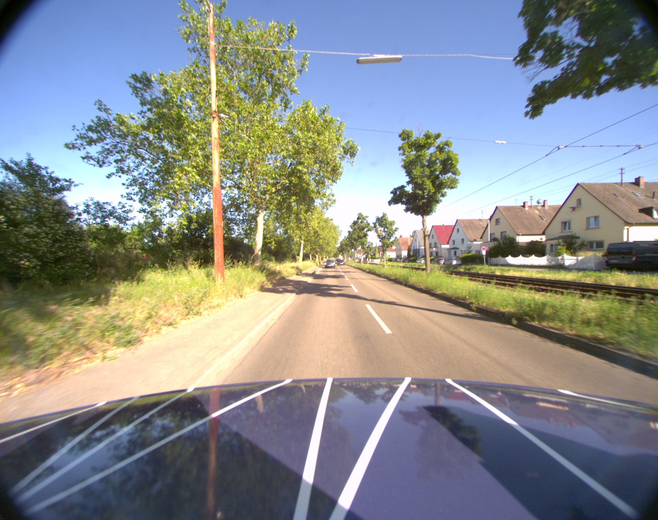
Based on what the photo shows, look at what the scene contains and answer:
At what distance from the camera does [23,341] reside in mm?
2848

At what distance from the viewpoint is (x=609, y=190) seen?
27277 millimetres

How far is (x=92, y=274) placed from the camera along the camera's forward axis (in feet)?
33.0

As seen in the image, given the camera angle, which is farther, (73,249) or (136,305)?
(73,249)

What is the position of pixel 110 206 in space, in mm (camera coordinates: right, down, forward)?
(-11117, -2838, 11658)

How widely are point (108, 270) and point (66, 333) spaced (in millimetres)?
10014

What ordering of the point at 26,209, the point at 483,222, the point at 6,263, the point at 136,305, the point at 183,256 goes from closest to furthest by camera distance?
1. the point at 136,305
2. the point at 6,263
3. the point at 26,209
4. the point at 183,256
5. the point at 483,222

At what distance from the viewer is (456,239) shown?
5688 centimetres

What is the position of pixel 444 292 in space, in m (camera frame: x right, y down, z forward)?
(4.00, 1.06, 8.12)

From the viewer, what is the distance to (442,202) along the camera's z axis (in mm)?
12180

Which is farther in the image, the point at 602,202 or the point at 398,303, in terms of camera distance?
the point at 602,202

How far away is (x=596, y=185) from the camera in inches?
1104

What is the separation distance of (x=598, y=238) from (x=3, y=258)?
4540 cm

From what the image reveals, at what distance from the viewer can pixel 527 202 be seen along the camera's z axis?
41.4 m

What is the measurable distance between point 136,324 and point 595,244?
41.5 m

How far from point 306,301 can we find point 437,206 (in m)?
8.23

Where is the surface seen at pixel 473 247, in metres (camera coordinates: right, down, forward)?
(31.74, -3.41, 51.34)

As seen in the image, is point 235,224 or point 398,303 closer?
point 398,303

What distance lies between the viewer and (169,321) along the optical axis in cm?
467

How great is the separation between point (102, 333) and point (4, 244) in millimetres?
7557

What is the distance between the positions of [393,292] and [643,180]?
39897 millimetres

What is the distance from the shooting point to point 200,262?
20.1 meters

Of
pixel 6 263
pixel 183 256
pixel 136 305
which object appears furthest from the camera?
pixel 183 256
